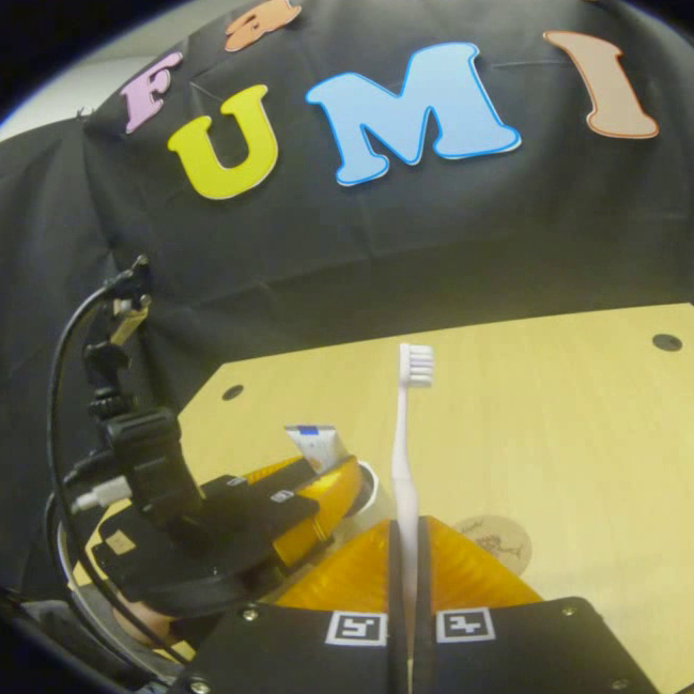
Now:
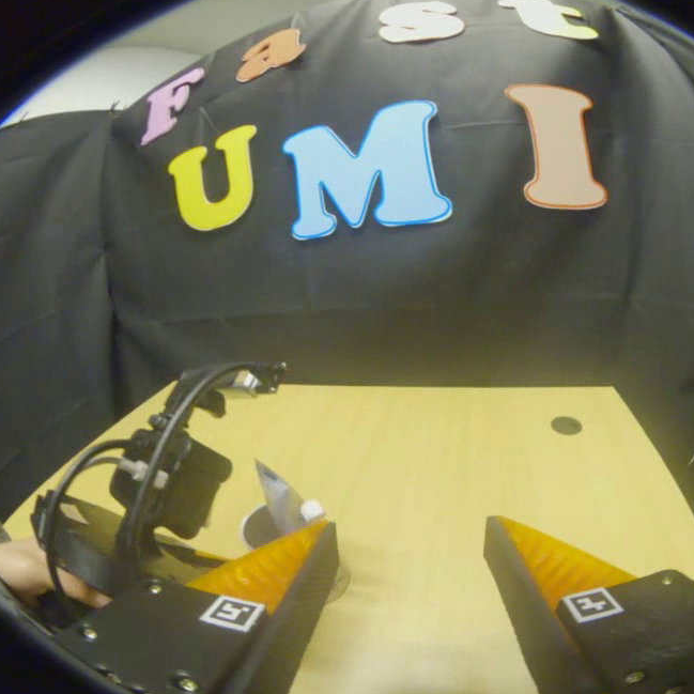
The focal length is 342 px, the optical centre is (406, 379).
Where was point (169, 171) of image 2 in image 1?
[170, 148]
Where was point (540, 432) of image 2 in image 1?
[646, 351]
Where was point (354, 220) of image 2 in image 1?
[410, 158]
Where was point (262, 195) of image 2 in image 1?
[291, 148]
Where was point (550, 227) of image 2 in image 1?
[613, 154]
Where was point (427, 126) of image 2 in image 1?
[473, 64]
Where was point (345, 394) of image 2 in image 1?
[433, 340]
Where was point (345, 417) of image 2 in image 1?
[448, 363]
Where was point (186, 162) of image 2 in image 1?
[188, 134]
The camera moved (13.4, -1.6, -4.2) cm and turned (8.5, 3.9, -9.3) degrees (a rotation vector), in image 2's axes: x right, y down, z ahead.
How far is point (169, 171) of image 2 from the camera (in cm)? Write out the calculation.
In image 1: (170, 148)
Lens distortion: too large to triangulate
Estimated depth ≈ 58.8 cm
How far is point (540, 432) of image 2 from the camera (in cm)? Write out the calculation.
In image 1: (646, 351)
Lens distortion: too large to triangulate
Estimated depth ≈ 50.0 cm
